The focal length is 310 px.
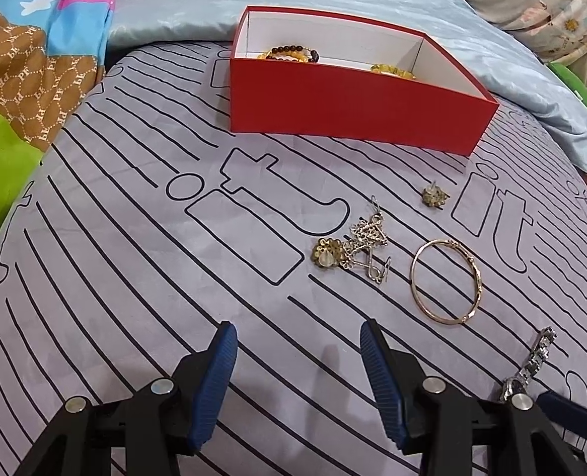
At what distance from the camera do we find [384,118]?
0.750 feet

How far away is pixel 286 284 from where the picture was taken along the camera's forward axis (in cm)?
16.9

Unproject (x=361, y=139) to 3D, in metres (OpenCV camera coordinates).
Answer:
(0.057, -0.083, 0.248)

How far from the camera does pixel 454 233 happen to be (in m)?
0.205

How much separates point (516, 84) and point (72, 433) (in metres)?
0.637

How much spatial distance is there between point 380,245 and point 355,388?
9.0cm

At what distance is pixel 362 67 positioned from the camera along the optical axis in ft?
1.118

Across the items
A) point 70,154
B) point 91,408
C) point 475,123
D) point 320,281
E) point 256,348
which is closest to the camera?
point 91,408

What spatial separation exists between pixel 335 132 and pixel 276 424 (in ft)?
0.696

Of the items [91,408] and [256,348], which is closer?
[91,408]

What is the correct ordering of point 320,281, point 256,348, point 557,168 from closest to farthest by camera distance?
point 256,348 < point 320,281 < point 557,168

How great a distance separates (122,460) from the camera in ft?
0.337

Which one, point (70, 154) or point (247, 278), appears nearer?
point (247, 278)

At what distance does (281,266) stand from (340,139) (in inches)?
5.05

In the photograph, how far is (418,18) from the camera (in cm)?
48.7

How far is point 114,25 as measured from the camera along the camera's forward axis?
11.84 inches

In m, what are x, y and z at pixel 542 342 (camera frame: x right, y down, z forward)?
(0.181, 0.075, 0.161)

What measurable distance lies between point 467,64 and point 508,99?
10.8 centimetres

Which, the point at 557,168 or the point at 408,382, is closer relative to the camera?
the point at 408,382

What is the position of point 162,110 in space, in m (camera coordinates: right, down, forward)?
(-0.117, -0.115, 0.243)

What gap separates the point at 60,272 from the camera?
0.149 meters

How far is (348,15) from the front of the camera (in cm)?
29.8

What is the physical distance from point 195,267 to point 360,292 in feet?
0.310
